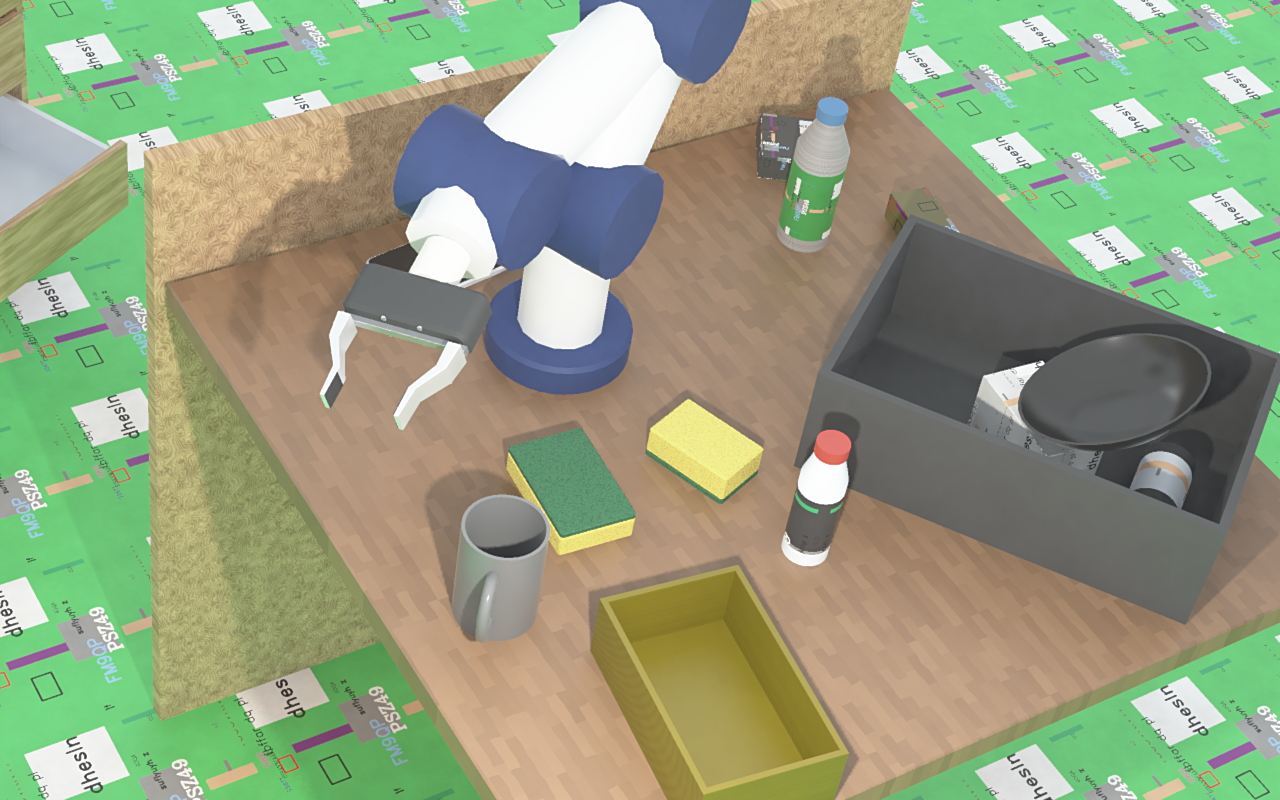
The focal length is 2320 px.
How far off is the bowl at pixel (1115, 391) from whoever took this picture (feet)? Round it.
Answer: 7
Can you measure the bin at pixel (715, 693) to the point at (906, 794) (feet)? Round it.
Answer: 3
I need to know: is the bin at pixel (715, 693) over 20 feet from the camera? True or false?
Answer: False.
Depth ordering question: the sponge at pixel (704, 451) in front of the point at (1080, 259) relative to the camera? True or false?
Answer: True.
